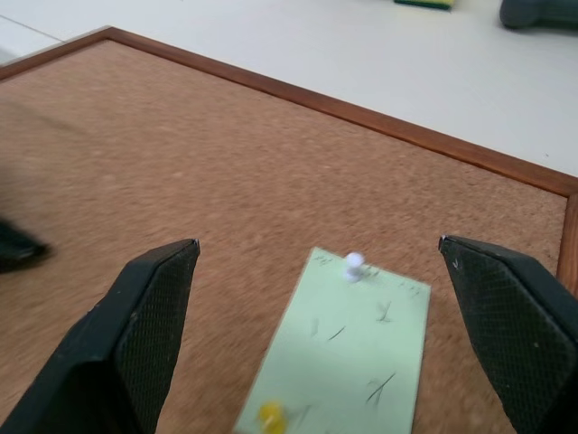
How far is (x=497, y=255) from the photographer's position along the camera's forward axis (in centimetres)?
7.9

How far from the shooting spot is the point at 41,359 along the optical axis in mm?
122

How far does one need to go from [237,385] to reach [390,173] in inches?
5.17

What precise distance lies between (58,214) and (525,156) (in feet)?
0.878

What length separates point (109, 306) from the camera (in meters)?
0.066

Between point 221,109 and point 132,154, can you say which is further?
point 221,109

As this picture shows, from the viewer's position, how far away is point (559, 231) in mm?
165

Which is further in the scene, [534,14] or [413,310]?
[534,14]

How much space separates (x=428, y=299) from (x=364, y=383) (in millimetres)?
44

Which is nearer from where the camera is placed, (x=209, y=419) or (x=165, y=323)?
(x=165, y=323)

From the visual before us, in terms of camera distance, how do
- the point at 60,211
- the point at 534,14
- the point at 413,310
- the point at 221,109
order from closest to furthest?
the point at 413,310 < the point at 60,211 < the point at 221,109 < the point at 534,14

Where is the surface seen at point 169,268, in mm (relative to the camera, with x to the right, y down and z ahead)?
(-26, 12, 80)

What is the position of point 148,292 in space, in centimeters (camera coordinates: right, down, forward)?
(-2.7, 1.5, 7.0)

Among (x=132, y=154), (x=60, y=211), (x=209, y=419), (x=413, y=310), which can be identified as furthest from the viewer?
(x=132, y=154)

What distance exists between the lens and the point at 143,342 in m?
0.066

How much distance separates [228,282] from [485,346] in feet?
0.306

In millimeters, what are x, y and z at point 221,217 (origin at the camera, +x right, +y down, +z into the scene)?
(-30, 0, 168)

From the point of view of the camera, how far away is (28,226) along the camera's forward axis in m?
0.163

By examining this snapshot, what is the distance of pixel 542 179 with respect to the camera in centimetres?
18.7

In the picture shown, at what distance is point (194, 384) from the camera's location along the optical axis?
0.117m

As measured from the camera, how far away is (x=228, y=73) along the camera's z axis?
10.40 inches

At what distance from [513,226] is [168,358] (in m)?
0.164

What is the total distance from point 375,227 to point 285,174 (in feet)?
0.182
